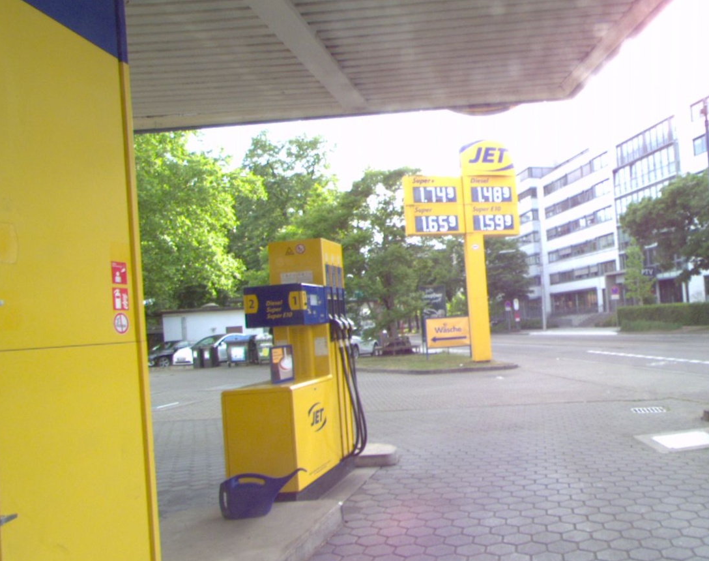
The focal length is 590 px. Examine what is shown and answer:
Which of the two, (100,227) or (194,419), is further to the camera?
(194,419)

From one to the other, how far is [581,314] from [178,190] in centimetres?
4071

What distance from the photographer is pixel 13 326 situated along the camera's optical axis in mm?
2566

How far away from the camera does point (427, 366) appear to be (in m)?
21.0

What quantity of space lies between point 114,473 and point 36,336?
0.69m

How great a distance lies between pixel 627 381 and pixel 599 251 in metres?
56.3

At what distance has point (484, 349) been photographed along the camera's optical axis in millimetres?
20259

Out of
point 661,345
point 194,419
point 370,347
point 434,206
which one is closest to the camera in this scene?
point 194,419

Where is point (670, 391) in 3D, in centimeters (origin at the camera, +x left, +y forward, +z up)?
(-683, 1150, -240)

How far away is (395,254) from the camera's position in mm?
25027

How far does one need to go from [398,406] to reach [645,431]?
20.2 feet

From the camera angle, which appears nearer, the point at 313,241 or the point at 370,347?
the point at 313,241

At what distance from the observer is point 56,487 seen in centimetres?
265

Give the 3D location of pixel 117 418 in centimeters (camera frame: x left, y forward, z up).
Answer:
(98, 300, -62)

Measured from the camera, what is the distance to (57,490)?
265 centimetres

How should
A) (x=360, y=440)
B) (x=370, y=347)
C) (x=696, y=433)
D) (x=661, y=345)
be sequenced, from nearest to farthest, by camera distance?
(x=360, y=440)
(x=696, y=433)
(x=661, y=345)
(x=370, y=347)

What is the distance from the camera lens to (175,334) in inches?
1573

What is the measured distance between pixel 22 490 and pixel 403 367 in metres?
19.0

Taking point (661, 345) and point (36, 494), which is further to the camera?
point (661, 345)

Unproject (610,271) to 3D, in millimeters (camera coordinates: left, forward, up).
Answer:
(-27087, 58320, 1144)

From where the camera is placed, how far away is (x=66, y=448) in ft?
8.91

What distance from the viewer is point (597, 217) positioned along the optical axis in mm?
65759

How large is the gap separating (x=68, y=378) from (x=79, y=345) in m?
0.15
